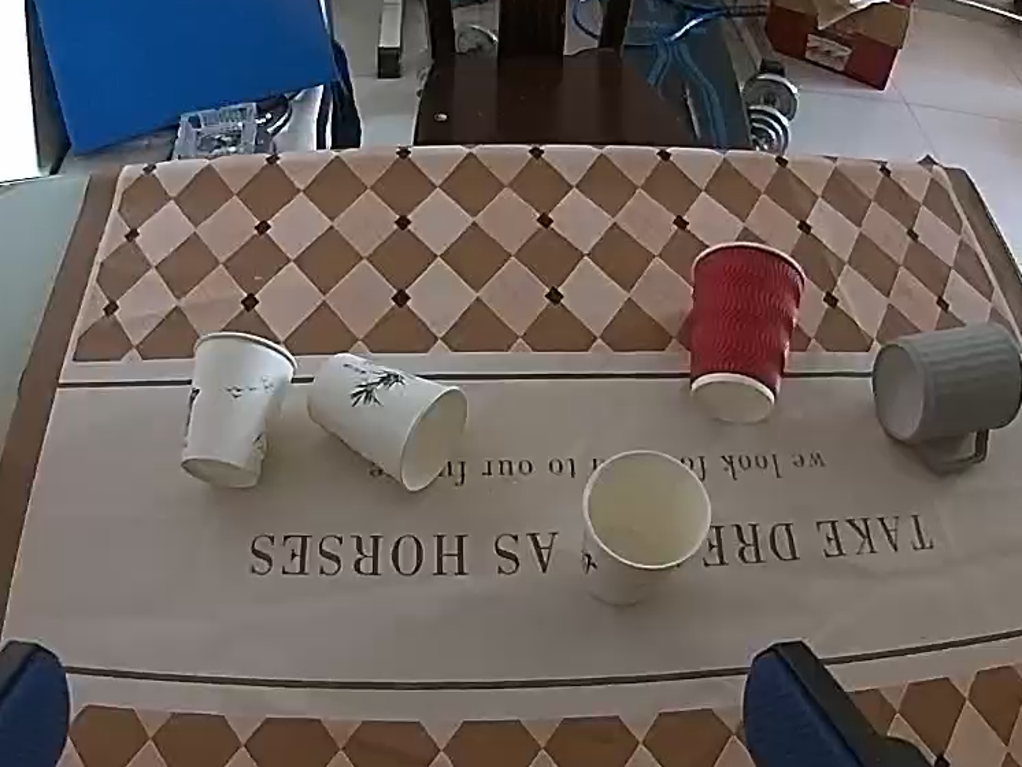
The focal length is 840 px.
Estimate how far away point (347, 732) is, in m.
0.483
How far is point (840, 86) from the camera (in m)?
1.948
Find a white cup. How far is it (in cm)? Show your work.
Position in the image: (397, 418)
Edges: (326, 361), (454, 455)
Span in pixels = √((454 − 326)² + (455 − 361)²) = 159 px
Physical span ≈ 10.7 cm
Depth = focal length × physical span / span in pixels = 840 × 10.7 / 159 = 56.5 cm
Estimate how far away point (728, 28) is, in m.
2.012
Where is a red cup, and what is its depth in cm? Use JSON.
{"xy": [748, 288], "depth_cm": 55.6}
